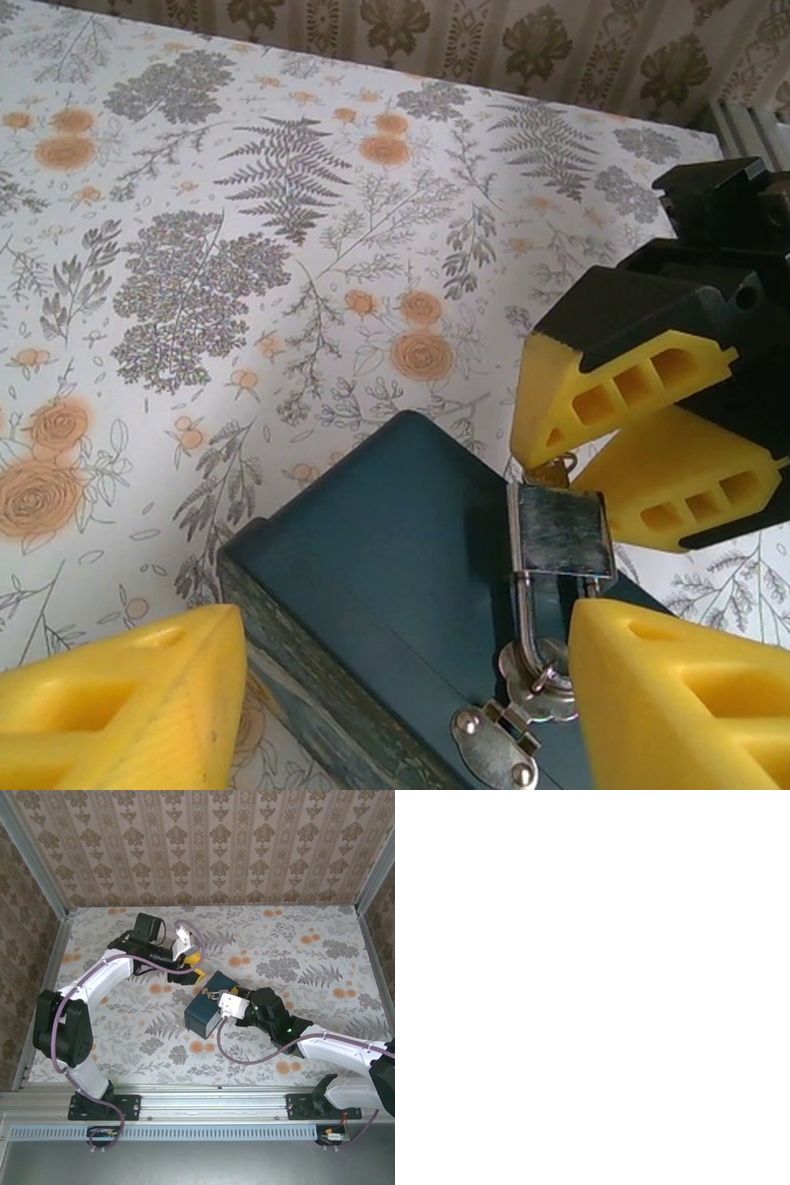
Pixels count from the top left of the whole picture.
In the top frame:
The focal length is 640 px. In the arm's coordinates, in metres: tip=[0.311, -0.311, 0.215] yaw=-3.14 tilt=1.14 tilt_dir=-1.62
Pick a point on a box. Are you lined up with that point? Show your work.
Box: at (359, 562)
Spot straight below the gripper: (369, 745)
Error right in the image ≈ -0.005 m
Error up in the image ≈ 0.042 m
Image right, in the arm's axes = (cos(yaw), sin(yaw)) = (cos(-3.14), sin(-3.14)) = (-1.000, -0.002)
Image up, in the arm's axes = (-sin(yaw), cos(yaw)) = (0.002, -1.000)
Move = error right · image right + error up · image up = -0.005 · (-1.000, -0.002) + 0.042 · (0.002, -1.000) = (0.005, -0.042) m
New position = tip + move = (0.311, -0.311) + (0.005, -0.042) = (0.316, -0.353) m
Length of the move = √(0.005² + (-0.042)²) = 0.042 m
Lined up (within 0.02 m)? 0.042 ≥ 0.02, so no
